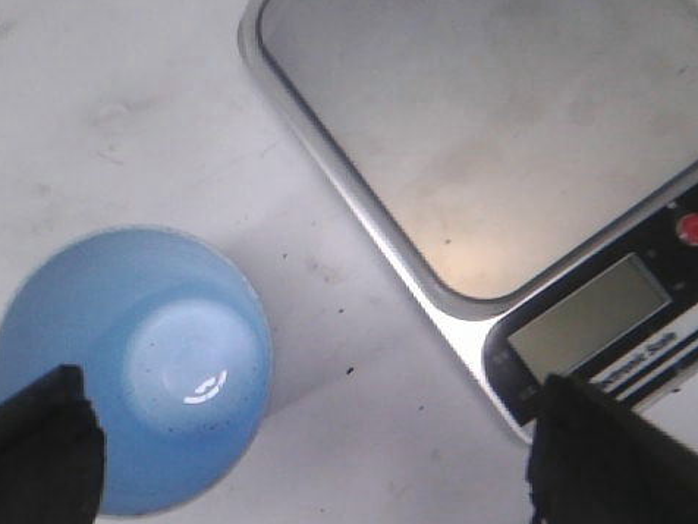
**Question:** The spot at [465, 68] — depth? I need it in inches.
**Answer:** approximately 9.8 inches

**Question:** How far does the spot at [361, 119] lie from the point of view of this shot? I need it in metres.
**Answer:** approximately 0.246 metres

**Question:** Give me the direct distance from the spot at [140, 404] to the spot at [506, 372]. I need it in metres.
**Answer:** approximately 0.133 metres

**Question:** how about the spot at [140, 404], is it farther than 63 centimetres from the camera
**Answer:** no

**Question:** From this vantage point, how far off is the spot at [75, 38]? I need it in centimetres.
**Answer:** approximately 29.3 centimetres

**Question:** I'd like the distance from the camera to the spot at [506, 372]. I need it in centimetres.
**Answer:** approximately 24.6 centimetres

